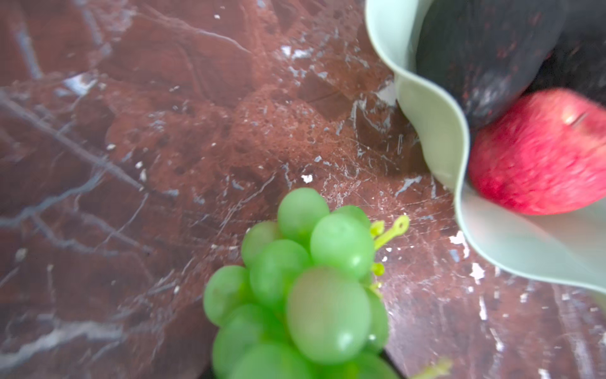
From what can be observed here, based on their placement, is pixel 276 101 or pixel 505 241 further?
pixel 276 101

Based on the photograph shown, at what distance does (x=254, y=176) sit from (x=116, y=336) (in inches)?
3.80

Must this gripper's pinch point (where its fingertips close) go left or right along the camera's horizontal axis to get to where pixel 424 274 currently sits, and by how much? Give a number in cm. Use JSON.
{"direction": "right", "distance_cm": 7.8}

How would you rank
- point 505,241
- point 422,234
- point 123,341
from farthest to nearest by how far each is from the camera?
1. point 422,234
2. point 123,341
3. point 505,241

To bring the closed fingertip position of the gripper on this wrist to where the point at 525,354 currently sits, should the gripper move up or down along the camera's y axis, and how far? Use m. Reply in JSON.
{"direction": "down", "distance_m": 0.053}

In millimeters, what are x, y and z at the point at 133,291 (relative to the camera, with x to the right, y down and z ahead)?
(-82, 47, 104)

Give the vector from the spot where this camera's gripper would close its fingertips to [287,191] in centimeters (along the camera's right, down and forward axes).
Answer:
(-0.8, -5.0, 2.7)

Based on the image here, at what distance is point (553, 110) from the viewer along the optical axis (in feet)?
0.330

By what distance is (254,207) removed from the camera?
0.385 feet

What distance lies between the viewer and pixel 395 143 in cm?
13.6

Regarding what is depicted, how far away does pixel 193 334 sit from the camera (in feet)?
0.350

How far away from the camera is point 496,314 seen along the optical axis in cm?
14.0

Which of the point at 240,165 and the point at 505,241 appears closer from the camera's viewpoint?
the point at 505,241

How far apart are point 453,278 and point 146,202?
0.185m

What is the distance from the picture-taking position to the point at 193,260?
0.359ft

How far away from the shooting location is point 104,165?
0.106 meters

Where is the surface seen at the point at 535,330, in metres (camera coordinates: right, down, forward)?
(0.160, 0.091, 0.145)

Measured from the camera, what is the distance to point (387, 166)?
13.4 cm

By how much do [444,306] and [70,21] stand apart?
257 mm

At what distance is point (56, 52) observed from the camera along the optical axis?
106 millimetres

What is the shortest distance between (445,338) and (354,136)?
0.428 feet

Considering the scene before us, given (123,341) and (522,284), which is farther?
(522,284)

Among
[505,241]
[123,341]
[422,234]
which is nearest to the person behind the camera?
[505,241]

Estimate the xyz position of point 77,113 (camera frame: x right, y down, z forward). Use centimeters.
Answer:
(-11.1, -3.5, 10.5)

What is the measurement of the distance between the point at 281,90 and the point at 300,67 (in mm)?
19

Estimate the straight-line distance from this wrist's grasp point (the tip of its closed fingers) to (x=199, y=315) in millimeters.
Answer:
54

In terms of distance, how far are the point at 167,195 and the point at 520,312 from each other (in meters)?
0.234
